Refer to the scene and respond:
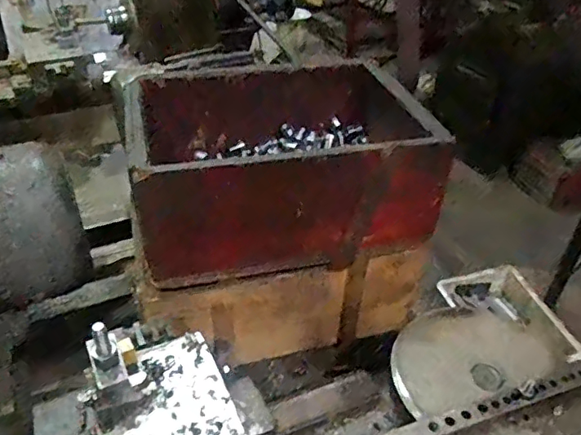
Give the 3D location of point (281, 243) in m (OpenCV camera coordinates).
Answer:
(-0.010, 0.031, 0.631)

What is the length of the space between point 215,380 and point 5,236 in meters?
0.284

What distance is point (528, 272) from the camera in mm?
2038

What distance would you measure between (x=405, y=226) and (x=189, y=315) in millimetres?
279

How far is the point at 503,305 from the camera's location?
0.816 metres

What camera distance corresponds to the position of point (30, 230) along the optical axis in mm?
589

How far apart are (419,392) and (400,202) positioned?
0.702 ft

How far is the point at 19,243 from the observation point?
58.3 cm

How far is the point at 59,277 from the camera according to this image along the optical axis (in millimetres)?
629

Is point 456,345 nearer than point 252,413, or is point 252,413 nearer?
point 252,413

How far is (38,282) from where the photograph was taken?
24.22 inches

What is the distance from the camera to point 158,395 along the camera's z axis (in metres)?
0.471

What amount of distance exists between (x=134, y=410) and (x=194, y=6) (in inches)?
41.24

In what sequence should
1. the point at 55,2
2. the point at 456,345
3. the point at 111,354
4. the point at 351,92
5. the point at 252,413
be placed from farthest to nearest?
the point at 55,2 → the point at 351,92 → the point at 456,345 → the point at 252,413 → the point at 111,354

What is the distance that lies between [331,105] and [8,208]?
447 mm

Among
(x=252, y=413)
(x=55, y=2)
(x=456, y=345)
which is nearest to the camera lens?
(x=252, y=413)

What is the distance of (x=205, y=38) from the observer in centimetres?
130.5

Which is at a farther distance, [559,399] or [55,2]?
[55,2]

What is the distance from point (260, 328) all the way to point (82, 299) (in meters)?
0.328

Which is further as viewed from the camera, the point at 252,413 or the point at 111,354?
the point at 252,413

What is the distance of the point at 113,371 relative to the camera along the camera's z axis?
448mm

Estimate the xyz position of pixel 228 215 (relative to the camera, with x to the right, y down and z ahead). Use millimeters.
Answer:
(-67, -2, 584)

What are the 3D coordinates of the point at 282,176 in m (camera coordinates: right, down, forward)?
(-0.008, -0.043, 0.572)
